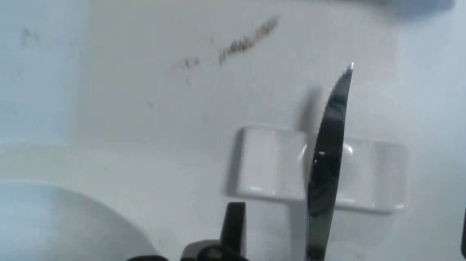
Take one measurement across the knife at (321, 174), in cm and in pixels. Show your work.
Actual size ≈ 1.6 cm
Edge pixels: (309, 173), (339, 177)
Apparent size = √((339 − 309)² + (177 − 173)²) = 30 px
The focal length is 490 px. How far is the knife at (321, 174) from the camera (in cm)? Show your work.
Distance = focal length × actual size / apparent size = 490 × 1.6 / 30 = 26.1 cm
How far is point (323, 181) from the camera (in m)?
0.273
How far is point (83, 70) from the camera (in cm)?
28.4
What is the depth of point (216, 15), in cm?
29.6
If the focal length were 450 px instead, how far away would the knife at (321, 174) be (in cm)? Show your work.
Distance = focal length × actual size / apparent size = 450 × 1.6 / 30 = 24.0 cm
